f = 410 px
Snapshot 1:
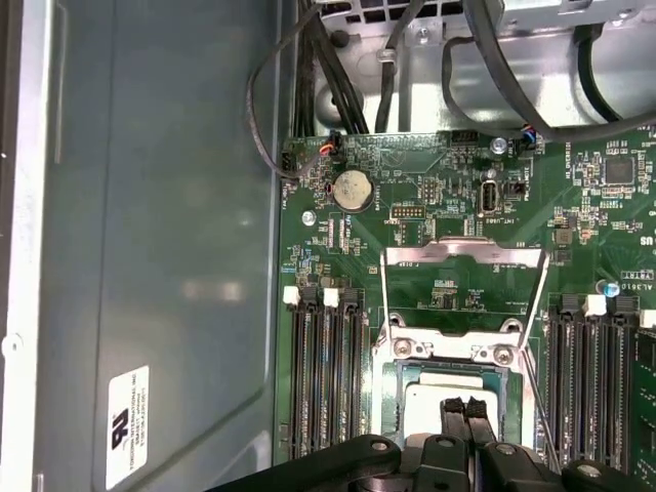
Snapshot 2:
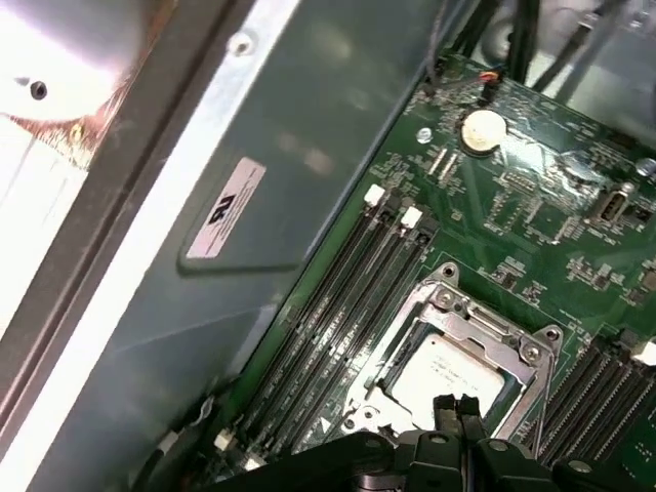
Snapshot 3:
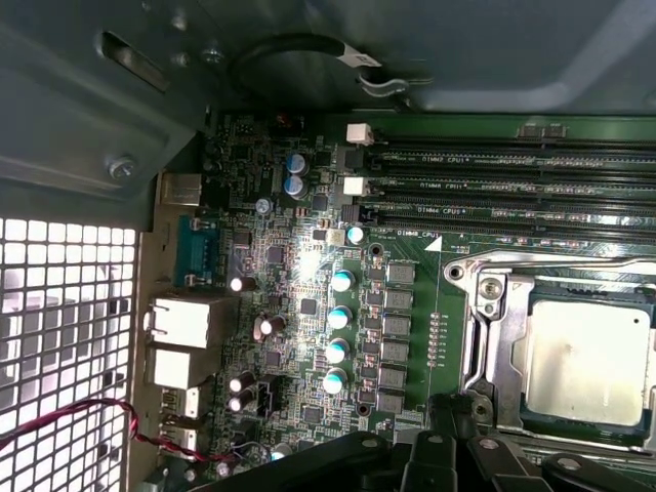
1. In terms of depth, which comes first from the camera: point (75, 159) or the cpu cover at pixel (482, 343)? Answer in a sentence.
Point (75, 159) is nearer the lens.
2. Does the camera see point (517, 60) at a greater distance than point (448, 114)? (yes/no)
No.
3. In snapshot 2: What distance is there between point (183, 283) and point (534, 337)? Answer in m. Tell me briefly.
roughly 0.159 m
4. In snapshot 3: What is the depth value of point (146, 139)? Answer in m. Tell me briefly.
0.116 m from the camera.
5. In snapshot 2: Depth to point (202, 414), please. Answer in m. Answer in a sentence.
That's 0.204 m.
